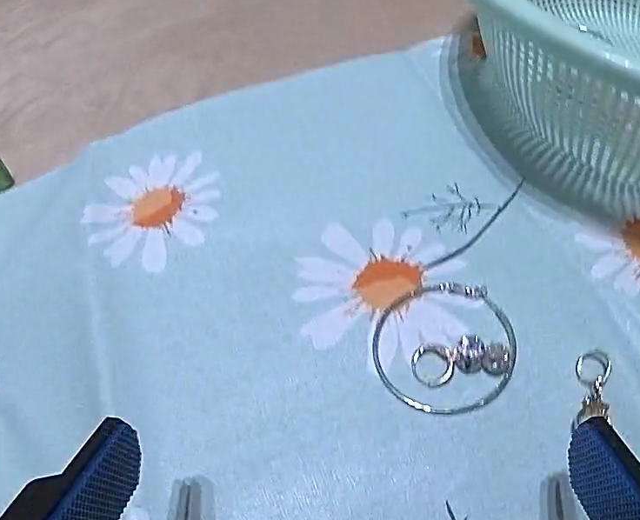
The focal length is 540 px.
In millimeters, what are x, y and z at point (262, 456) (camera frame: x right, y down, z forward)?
(-17, 56, 146)

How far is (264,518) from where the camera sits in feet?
0.442

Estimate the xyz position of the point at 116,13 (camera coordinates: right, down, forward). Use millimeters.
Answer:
(-153, -183, 349)

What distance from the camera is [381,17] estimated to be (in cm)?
28.5

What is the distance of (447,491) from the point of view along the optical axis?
0.136 metres

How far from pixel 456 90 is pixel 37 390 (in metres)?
0.219

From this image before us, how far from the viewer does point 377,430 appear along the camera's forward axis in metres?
0.148

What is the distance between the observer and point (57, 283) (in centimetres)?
19.5

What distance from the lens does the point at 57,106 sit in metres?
0.277

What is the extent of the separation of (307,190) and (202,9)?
0.646ft

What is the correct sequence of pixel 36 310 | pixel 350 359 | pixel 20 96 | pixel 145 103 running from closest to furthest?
pixel 350 359
pixel 36 310
pixel 145 103
pixel 20 96

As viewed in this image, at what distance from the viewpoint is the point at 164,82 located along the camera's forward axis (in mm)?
266

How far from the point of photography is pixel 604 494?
3.38 inches

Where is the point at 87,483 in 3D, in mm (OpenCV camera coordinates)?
(-43, 40, 86)

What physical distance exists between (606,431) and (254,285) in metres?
0.122

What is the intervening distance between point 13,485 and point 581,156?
248mm

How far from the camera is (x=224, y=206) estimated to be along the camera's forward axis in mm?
205

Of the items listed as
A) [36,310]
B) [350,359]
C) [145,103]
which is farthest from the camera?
[145,103]

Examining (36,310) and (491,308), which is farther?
(36,310)

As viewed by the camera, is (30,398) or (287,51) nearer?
(30,398)

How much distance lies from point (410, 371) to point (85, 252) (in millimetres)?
131

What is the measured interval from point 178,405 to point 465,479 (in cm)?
8.8
